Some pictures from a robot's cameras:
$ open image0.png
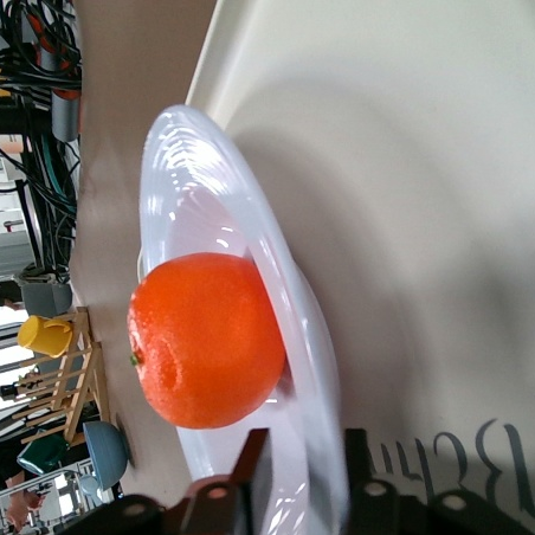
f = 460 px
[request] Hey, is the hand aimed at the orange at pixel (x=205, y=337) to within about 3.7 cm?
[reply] No
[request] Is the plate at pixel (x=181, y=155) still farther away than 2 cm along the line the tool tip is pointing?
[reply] Yes
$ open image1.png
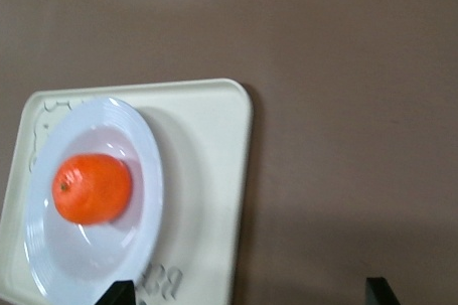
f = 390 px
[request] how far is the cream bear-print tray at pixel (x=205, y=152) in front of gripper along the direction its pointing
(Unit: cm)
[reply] 21.2 cm in the pointing direction.
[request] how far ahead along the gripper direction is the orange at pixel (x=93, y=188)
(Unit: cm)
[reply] Still 20.4 cm.
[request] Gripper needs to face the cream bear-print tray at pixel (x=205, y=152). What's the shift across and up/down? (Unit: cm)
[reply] Shift it 5.5 cm left and 2.6 cm up.
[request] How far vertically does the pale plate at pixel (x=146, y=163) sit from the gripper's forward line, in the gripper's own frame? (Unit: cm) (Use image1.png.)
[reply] Looks like 1.2 cm up.
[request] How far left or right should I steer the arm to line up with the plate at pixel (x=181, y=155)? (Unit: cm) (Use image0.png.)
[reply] Best guess: 5.2 cm left.
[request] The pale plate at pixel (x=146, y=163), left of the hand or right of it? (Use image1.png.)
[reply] Pretty sure it's left.
